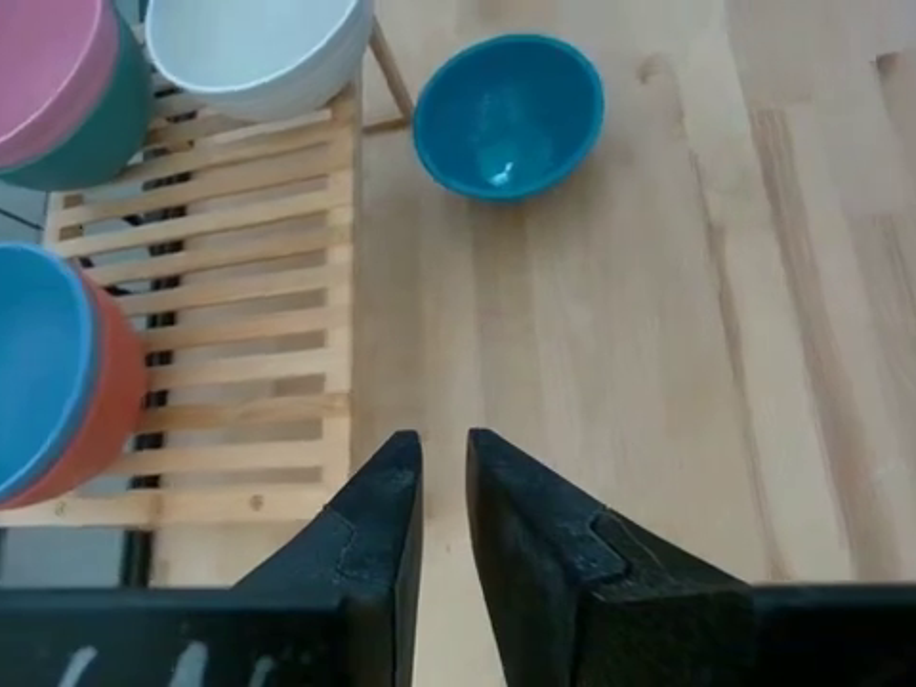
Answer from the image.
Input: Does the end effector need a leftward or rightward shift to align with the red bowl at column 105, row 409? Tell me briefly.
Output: It's left for the red bowl at column 105, row 409.
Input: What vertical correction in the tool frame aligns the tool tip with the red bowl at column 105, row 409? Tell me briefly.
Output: Move the gripper 8.7cm down.
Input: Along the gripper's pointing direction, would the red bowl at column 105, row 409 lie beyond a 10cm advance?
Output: yes
